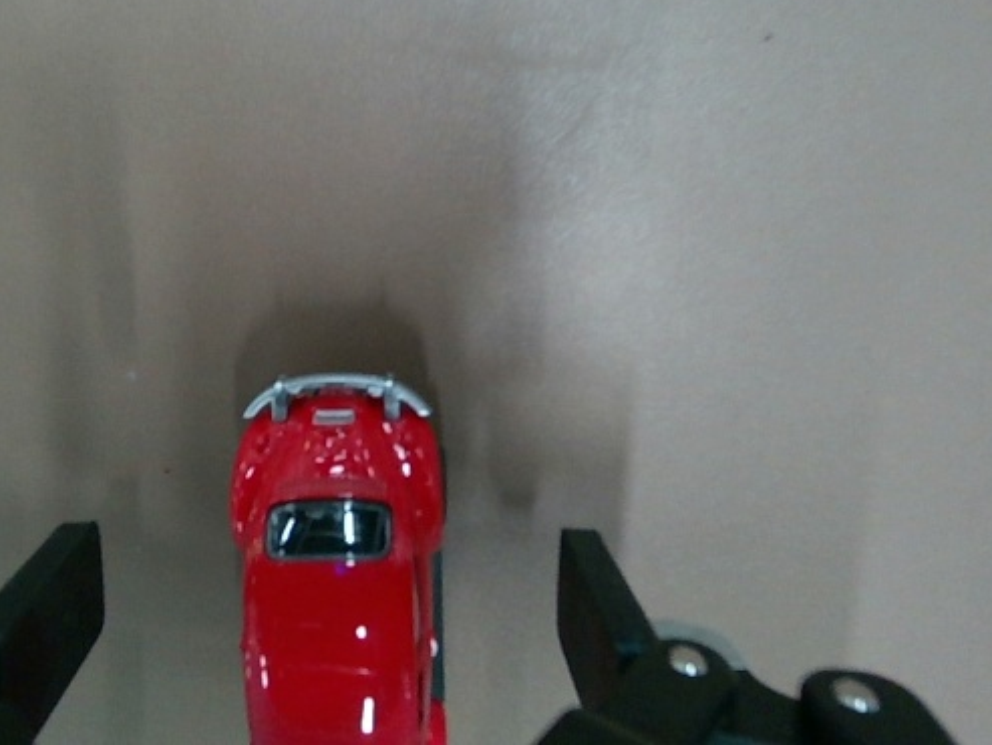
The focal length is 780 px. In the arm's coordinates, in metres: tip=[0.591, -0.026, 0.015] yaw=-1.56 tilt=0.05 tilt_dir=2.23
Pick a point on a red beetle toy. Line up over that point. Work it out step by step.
Red beetle toy: pixel (339, 586)
Going straight down, the gripper lands at: (337, 548)
Error right in the image ≈ 0.002 m
Error up in the image ≈ 0.004 m
Image right, in the arm's axes = (cos(yaw), sin(yaw)) = (cos(-1.56), sin(-1.56)) = (0.011, -1.000)
Image up, in the arm's axes = (-sin(yaw), cos(yaw)) = (1.000, 0.011)
Move = error right · image right + error up · image up = 0.002 · (0.011, -1.000) + 0.004 · (1.000, 0.011) = (0.004, -0.002) m
New position = tip + move = (0.591, -0.026) + (0.004, -0.002) = (0.595, -0.028) m
Distance to move = √(0.004² + (-0.002)²) = 0.004 m
Lined up before moving (within 0.02 m)? 0.004 < 0.02, so yes
